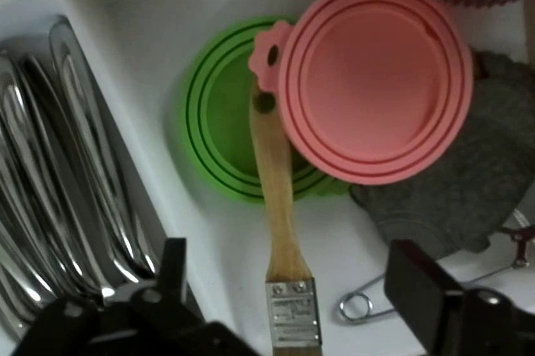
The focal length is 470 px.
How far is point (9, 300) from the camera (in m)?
0.244
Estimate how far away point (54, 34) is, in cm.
21.4
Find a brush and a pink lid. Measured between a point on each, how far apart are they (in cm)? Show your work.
Brush: pixel (288, 281), depth ~ 20.9 cm
Pink lid: pixel (365, 71), depth ~ 20.9 cm
Offset across the image ~ 10.0 cm
Depth offset = 20.9 - 20.9 = 0.0 cm
Straight-line distance = sqrt(offset across the image**2 + depth offset**2) = sqrt(10.0**2 + 0.0**2) = 10.0 cm
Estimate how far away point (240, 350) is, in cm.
9.2
